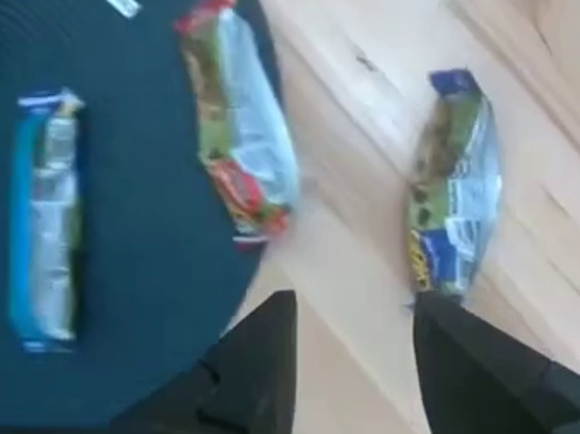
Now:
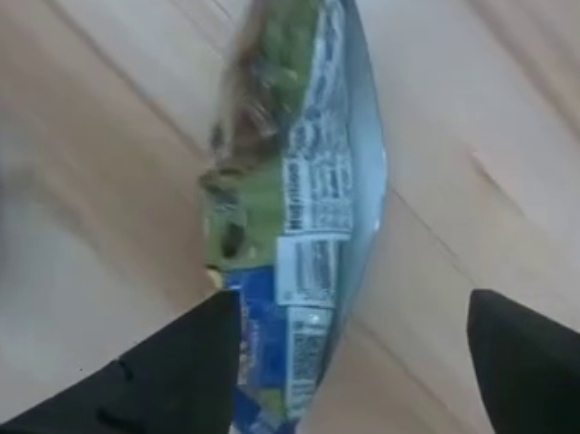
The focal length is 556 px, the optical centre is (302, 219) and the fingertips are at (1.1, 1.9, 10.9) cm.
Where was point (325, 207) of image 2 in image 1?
[469, 204]
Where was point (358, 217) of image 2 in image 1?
[485, 211]
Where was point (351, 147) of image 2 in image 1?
[482, 176]
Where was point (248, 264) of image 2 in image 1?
[432, 228]
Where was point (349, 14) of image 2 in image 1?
[489, 111]
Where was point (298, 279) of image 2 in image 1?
[459, 235]
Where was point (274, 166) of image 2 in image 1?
[445, 182]
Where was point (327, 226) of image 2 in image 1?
[470, 213]
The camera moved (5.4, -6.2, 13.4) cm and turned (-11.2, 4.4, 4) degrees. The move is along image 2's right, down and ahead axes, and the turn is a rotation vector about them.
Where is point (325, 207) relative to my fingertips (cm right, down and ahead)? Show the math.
Match in image 1: (469, 204)
Lens distortion: small
With the camera's turn undone = (469, 204) rotated by (11.2, -4.4, -4) degrees = (422, 84)
Shift in y = 84 - 207 = -123 px
Pixels from centre = 84 - 219 = -135 px
Depth = (focal length * move down - pixels from centre * move ahead) / shift = (556 * (-6.2) - (-135) * 13.4) / (-123) = (-3447.2 - (-1809)) / (-123) = -1638.2 / (-123) = 13.3 cm
Right of the camera = (x - centre x) * depth / focal length = (325 - 302) * 13.3 / 556 = 0.6 cm
Down from the camera = (y - centre y) * depth / focal length = (207 - 219) * 13.3 / 556 = -0.3 cm
Offset = (right, down, depth) - fingertips = (0.6, -0.3, 13.3) - (1.1, 1.9, 10.9) = (-0.5, -2.2, 2.4) cm
Between the fingers? no
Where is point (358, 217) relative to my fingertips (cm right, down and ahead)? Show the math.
Match in image 1: (485, 211)
Lens distortion: small
With the camera's turn undone = (485, 211) rotated by (11.2, -4.4, -4) degrees = (438, 91)
Shift in y = 91 - 217 = -126 px
Pixels from centre = 91 - 219 = -128 px
Depth = (focal length * move down - pixels from centre * move ahead) / shift = (556 * (-6.2) - (-128) * 13.4) / (-126) = (-3447.2 - (-1715.2)) / (-126) = -1732 / (-126) = 13.7 cm
Right of the camera = (x - centre x) * depth / focal length = (358 - 302) * 13.7 / 556 = 1.4 cm
Down from the camera = (y - centre y) * depth / focal length = (217 - 219) * 13.7 / 556 = 0.0 cm
Offset = (right, down, depth) - fingertips = (1.4, 0.0, 13.7) - (1.1, 1.9, 10.9) = (0.3, -1.9, 2.8) cm
Between the fingers? no
